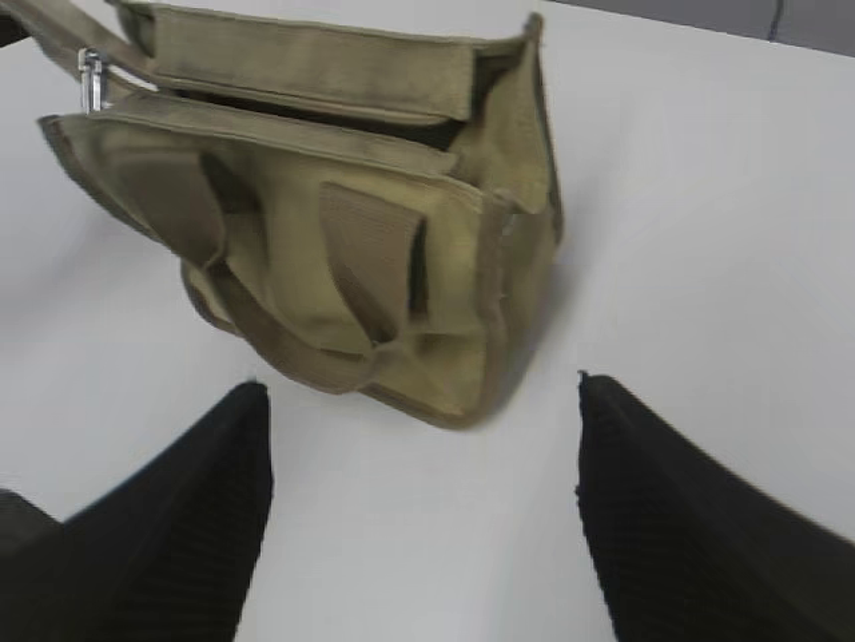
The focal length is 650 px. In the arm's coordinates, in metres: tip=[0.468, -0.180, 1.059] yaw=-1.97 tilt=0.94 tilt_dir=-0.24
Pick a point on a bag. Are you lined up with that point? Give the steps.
Bag: at (335, 228)
Spot straight below the gripper: (518, 574)
Gap right in the image ≈ -0.065 m
Gap up in the image ≈ 0.140 m
Image right, in the arm's axes = (cos(yaw), sin(yaw)) = (cos(-1.97), sin(-1.97)) = (-0.389, -0.921)
Image up, in the arm's axes = (-sin(yaw), cos(yaw)) = (0.921, -0.389)
Move = gap right · image right + gap up · image up = -0.065 · (-0.389, -0.921) + 0.140 · (0.921, -0.389) = (0.154, 0.005) m
Target = tip + move = (0.468, -0.180) + (0.154, 0.005) = (0.622, -0.175) m
Length of the move = √(0.154² + 0.005²) = 0.154 m
Lined up (within 0.02 m)? 0.154 ≥ 0.02, so no
